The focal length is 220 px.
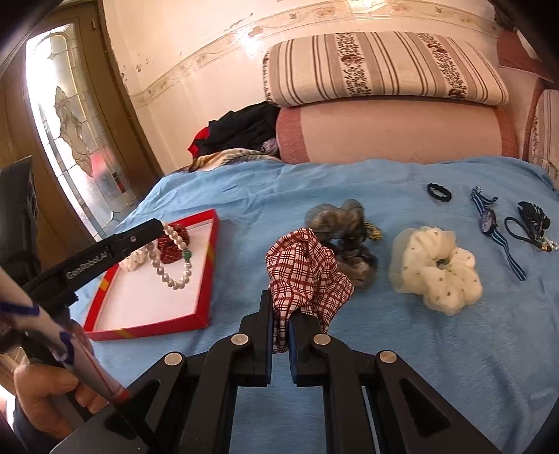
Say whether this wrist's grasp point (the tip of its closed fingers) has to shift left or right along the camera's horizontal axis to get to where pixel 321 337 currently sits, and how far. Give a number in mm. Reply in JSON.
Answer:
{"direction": "right", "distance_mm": 17}

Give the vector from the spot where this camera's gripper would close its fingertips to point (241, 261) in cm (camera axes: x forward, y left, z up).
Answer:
(19.7, 5.5, 0.5)

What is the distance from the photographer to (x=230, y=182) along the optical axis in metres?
0.582

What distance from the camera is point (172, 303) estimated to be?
28.5 cm

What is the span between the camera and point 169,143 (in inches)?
43.98

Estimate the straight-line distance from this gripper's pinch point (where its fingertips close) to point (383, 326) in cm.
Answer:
13.5

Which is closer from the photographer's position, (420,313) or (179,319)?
(420,313)

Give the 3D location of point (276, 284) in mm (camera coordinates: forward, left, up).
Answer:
(109, 0, -22)

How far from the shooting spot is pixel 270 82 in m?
0.491

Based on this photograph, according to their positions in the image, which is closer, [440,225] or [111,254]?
[111,254]

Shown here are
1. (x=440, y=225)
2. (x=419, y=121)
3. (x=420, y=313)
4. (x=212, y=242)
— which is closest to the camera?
(x=420, y=313)

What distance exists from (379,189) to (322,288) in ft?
1.074

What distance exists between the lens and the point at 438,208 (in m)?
0.285

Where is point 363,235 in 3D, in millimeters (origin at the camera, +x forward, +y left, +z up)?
(250, -107, 7)

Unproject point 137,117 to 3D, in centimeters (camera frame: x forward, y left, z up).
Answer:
(91.2, 82.0, 72.9)

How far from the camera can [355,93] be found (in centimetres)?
42.5

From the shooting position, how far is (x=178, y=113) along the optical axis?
3.115ft

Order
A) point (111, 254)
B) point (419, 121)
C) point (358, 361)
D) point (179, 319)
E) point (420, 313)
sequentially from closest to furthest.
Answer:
1. point (358, 361)
2. point (111, 254)
3. point (420, 313)
4. point (179, 319)
5. point (419, 121)

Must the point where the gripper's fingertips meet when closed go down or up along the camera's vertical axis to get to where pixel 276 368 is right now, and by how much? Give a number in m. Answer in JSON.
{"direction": "down", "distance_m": 0.089}

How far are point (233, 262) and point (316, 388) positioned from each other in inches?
8.82

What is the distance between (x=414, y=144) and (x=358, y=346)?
53.4 centimetres

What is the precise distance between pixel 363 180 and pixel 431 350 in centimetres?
35.7

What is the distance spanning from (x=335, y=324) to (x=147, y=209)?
705mm

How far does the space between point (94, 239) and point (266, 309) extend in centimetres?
115.5

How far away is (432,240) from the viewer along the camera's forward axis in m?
0.204

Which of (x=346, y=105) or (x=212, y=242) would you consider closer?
(x=212, y=242)

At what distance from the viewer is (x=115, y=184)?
2.950 ft
